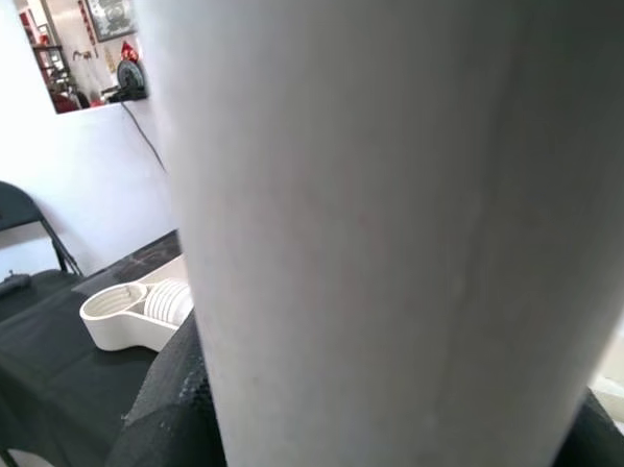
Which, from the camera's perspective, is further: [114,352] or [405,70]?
[114,352]

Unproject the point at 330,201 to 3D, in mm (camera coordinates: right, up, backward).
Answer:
(2, 4, -48)

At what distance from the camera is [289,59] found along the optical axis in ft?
0.147

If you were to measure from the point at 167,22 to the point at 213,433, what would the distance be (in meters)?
0.056

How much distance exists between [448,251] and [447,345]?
0.50 inches

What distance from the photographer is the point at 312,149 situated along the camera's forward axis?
1.84 inches

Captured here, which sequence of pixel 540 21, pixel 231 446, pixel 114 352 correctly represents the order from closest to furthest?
1. pixel 540 21
2. pixel 231 446
3. pixel 114 352

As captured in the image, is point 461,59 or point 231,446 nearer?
point 461,59

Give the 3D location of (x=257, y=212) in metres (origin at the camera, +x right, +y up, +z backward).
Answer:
(-0.007, 0.003, -0.050)

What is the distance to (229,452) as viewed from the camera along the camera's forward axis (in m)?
0.066

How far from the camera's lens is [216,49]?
46 mm

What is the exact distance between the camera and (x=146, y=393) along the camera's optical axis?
64mm

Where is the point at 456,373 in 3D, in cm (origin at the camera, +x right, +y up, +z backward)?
(1.8, -1.8, -5.5)

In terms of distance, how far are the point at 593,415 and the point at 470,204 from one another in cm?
4.3

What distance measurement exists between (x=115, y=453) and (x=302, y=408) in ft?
0.087

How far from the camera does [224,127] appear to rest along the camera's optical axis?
0.159ft

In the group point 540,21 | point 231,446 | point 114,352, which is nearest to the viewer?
point 540,21

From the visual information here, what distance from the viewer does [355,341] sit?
5.3 centimetres

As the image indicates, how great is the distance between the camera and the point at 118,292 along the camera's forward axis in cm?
40.3

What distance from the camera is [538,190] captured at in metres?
0.047

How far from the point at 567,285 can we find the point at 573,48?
1.06 inches

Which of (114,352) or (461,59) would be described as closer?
(461,59)

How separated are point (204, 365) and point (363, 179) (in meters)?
0.039
